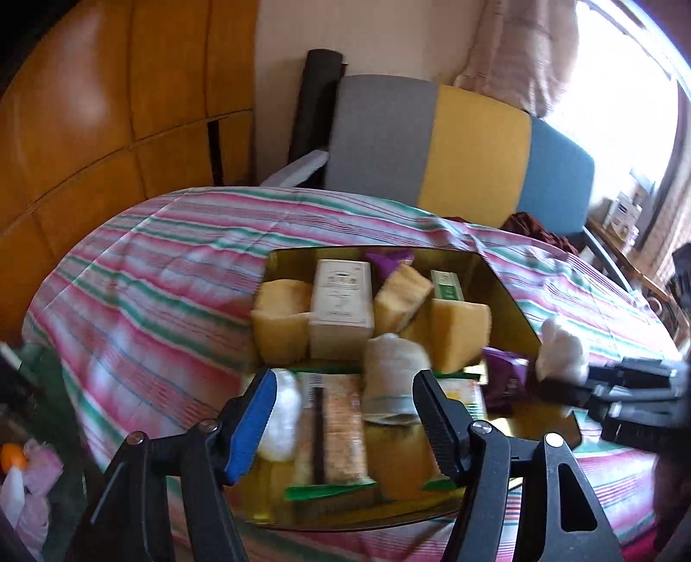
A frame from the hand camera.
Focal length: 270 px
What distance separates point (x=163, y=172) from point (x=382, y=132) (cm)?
about 79.2 centimetres

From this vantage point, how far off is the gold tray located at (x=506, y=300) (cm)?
about 26.8 centimetres

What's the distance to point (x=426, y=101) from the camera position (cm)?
about 71.7 centimetres

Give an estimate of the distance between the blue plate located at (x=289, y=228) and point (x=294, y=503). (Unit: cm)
I don't see the blue plate anywhere in the frame.

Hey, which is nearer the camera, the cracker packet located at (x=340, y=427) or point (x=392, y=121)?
the cracker packet located at (x=340, y=427)

